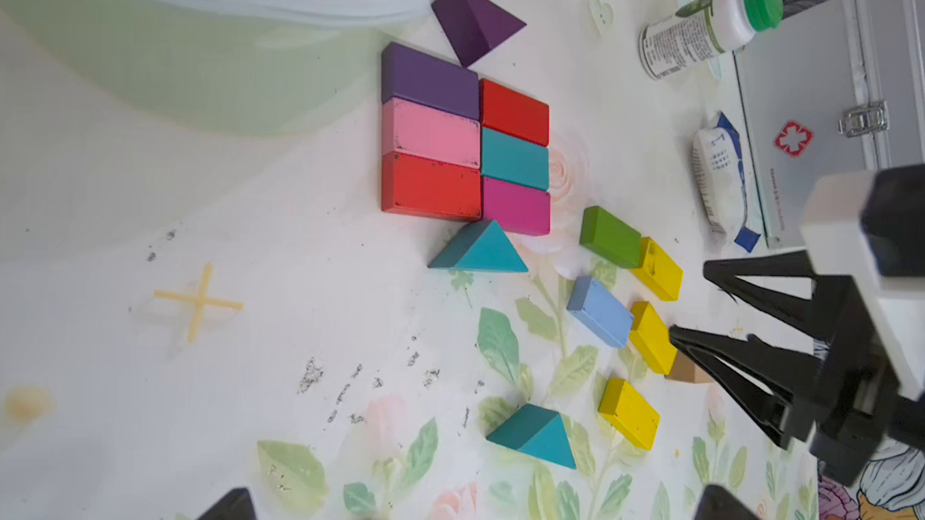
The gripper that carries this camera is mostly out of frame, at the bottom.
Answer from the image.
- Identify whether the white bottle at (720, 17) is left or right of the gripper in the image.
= right
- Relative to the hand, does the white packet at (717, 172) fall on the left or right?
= right
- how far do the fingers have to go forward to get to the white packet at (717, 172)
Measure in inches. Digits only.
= 14.9
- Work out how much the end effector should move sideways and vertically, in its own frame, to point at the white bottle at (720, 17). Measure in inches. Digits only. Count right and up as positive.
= 7.8, 3.5
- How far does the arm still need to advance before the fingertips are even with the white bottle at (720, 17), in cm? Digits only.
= 35.2
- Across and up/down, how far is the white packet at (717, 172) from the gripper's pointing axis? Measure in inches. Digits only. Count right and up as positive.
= 9.4, -1.6
